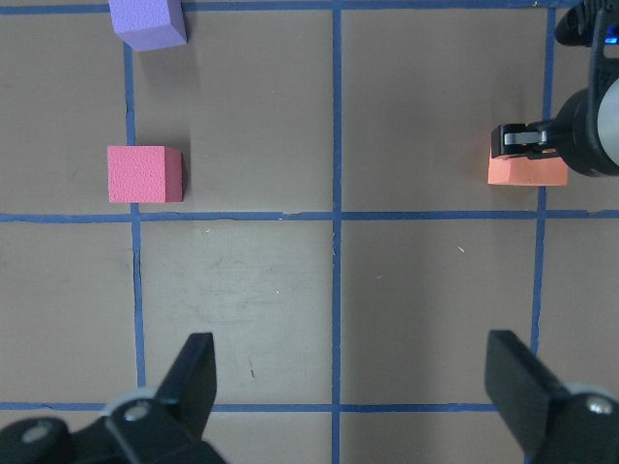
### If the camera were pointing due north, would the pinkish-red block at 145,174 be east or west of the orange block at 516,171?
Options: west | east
west

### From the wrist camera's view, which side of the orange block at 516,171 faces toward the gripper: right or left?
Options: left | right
left

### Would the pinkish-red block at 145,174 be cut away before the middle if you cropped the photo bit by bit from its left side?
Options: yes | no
yes

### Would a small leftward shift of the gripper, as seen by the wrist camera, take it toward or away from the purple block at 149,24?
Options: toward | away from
toward

